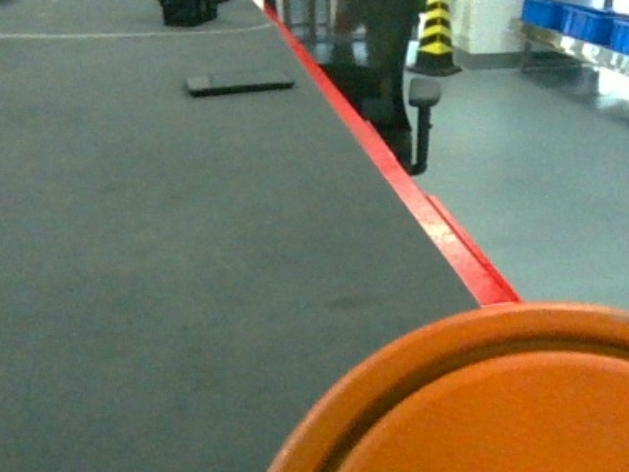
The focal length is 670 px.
Q1. Seen from the camera, which is farther off, pixel (186, 132) or pixel (15, 177)?
A1. pixel (186, 132)

Q2. What is the distance between the camera and pixel (89, 217) in m? Number only.
A2. 0.697

Q3. Find the distance between pixel (204, 257) and the camera. [m] Number only.
A3. 0.616

Q4. Quick one: depth of pixel (561, 322) in m? Number only.
A4. 0.078

Q5. For the log: distance between pixel (15, 177) and pixel (349, 217) in m? Number only.
A5. 0.390

